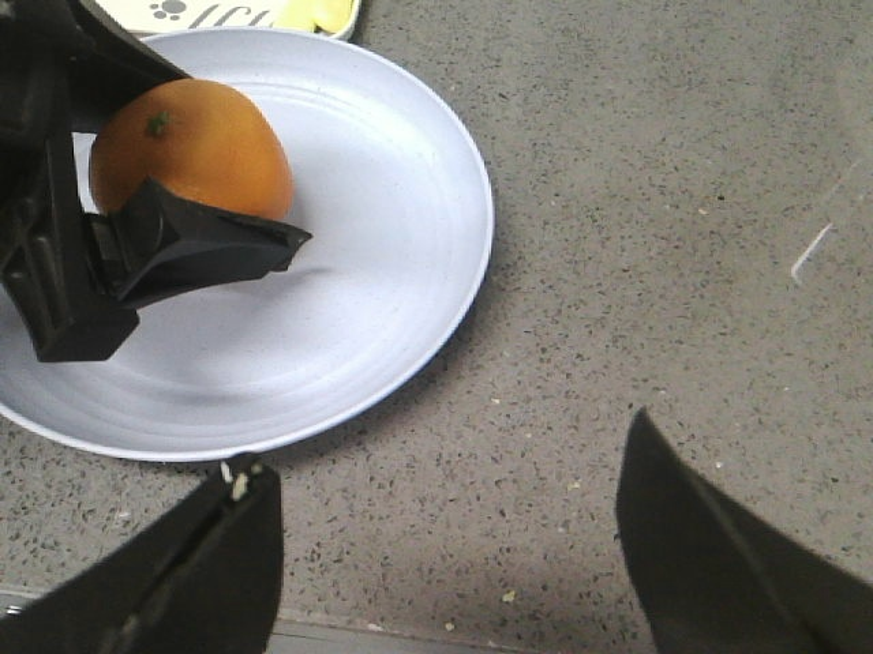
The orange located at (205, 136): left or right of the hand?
left
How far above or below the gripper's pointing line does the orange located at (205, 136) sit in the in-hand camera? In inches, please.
1.7 up
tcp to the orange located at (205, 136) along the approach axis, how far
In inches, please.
6.0
